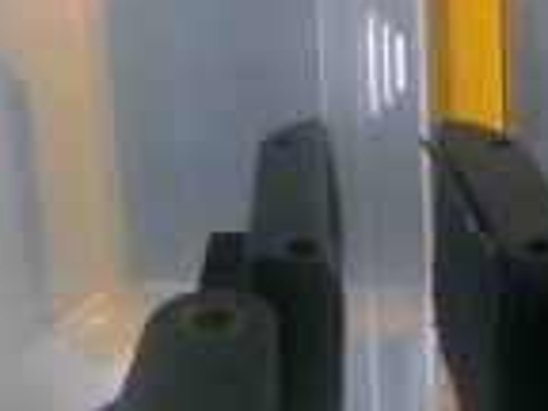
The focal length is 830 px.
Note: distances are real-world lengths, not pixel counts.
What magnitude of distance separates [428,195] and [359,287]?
0.55 inches

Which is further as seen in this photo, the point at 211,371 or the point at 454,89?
the point at 454,89

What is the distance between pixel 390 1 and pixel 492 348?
3.9 cm

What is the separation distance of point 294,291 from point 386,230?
0.082 ft

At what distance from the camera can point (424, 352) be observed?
0.331ft

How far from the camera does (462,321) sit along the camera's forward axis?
8.6 cm

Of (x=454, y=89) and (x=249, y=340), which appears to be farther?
(x=454, y=89)

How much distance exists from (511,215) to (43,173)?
136 millimetres

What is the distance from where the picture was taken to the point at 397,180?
0.10m

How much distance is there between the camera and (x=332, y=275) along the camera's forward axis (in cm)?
7.6

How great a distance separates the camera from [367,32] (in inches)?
3.63

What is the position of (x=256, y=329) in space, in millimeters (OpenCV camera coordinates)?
(-1, 10, 70)

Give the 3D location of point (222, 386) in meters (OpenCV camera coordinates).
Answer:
(-0.004, 0.013, 0.064)

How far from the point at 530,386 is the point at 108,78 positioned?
0.471 feet

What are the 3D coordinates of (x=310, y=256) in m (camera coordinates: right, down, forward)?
(0.003, 0.005, 0.075)

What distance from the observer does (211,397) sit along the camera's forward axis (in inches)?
2.46

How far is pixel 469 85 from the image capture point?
0.18m

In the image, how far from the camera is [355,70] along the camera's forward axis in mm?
93

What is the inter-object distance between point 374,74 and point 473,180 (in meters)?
0.02

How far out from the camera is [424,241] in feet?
0.32
